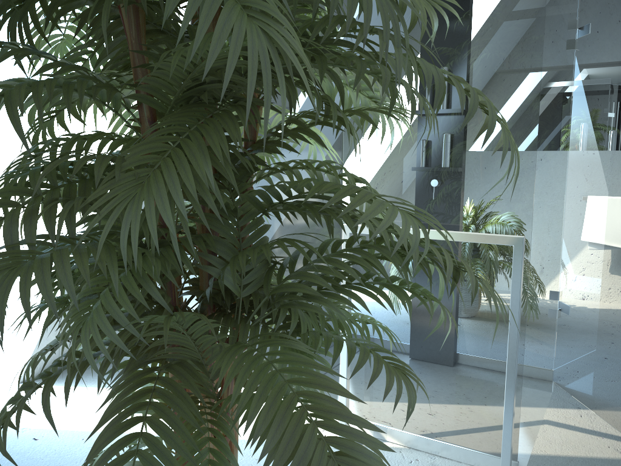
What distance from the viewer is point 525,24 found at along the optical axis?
172 centimetres

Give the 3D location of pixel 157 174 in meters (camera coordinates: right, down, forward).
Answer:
(-0.19, -0.07, 0.66)

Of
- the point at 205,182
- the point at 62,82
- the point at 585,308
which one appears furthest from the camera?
the point at 585,308

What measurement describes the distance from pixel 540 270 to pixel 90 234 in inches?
95.7

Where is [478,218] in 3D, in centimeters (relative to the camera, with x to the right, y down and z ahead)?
(58, -5, 186)

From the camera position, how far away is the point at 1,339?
53 centimetres

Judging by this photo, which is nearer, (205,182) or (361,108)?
(205,182)

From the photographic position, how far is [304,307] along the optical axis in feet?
2.76

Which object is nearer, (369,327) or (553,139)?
(369,327)

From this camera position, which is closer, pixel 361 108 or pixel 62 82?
pixel 62 82

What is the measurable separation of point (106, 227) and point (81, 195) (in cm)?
11

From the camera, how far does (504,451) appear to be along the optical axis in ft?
5.78

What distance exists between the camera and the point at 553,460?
200cm

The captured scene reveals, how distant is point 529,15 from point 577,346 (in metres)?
1.56

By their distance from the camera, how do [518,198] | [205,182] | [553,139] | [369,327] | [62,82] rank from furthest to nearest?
1. [553,139]
2. [369,327]
3. [518,198]
4. [62,82]
5. [205,182]

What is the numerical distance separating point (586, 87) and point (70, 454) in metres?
2.65

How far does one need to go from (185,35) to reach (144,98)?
209 mm

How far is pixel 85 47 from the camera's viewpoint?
1.00 m

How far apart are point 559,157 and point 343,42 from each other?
2.18m

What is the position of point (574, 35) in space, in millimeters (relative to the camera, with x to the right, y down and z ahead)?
(1245, -930, 2535)

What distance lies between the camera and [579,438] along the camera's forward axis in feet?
7.08

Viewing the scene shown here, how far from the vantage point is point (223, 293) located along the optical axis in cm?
80

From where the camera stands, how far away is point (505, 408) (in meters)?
1.75
